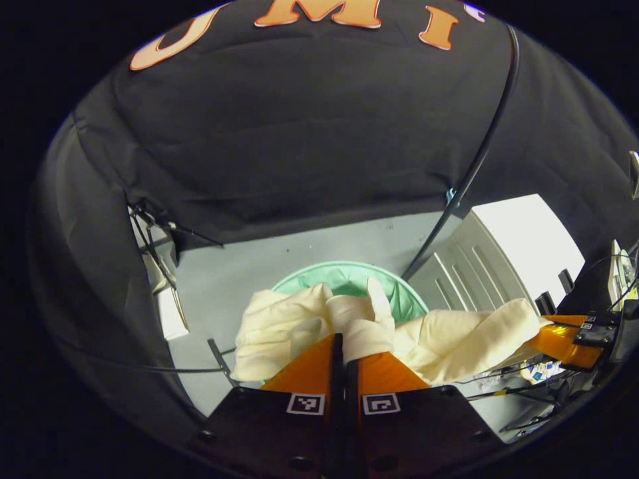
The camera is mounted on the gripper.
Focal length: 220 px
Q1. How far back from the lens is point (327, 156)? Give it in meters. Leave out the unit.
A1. 0.820

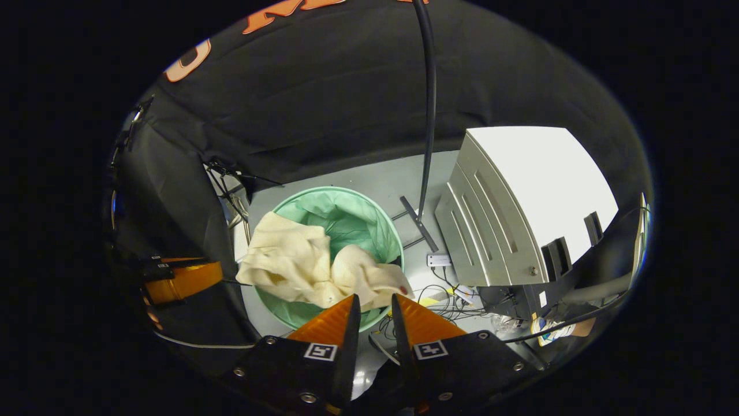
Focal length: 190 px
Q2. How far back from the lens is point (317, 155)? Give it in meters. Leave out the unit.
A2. 1.021

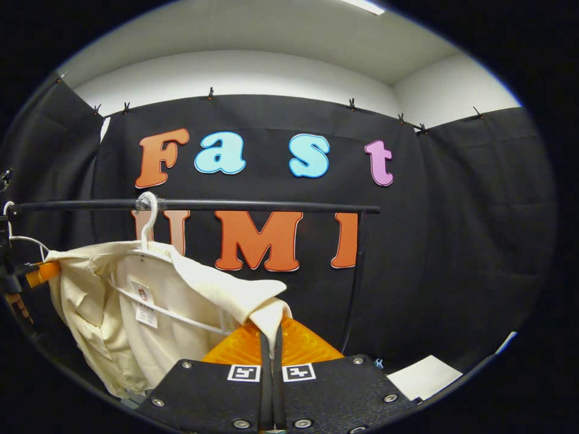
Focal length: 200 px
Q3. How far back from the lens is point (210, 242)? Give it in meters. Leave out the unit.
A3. 0.845

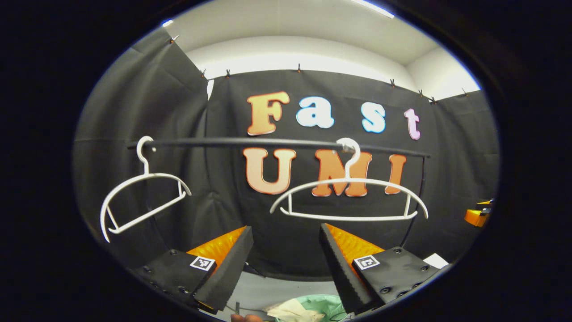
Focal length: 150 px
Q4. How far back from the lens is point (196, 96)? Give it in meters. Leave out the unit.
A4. 0.830

